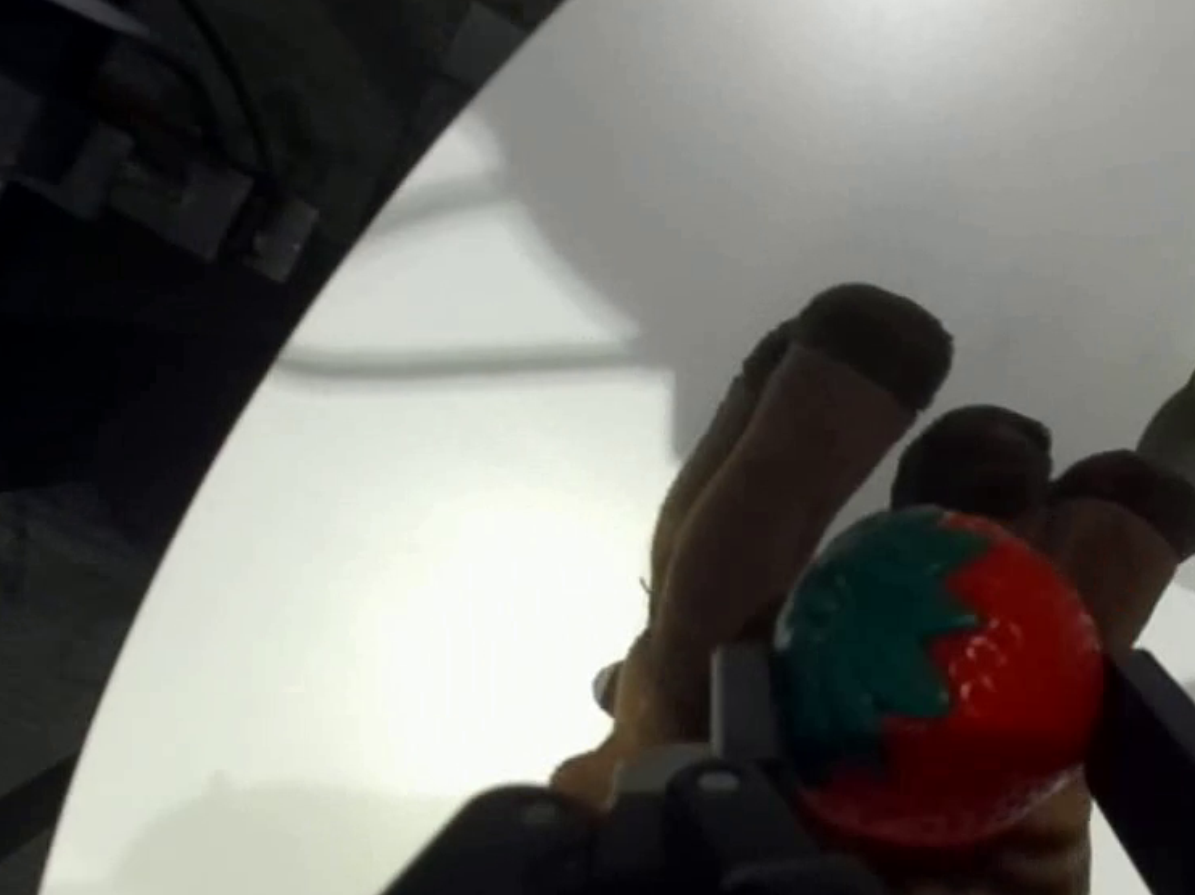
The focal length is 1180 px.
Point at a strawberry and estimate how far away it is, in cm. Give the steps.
Location: (934, 633)
Edge pixels: (938, 511), (938, 847)
Size in pixels = 847 - 511 = 336 px
Real size: about 4.5 cm
Distance = focal length * real size / size in pixels = 1180 * 4.5 / 336 = 15.8 cm
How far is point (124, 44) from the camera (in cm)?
25.6
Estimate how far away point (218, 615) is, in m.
0.280
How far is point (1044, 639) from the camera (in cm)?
15.0
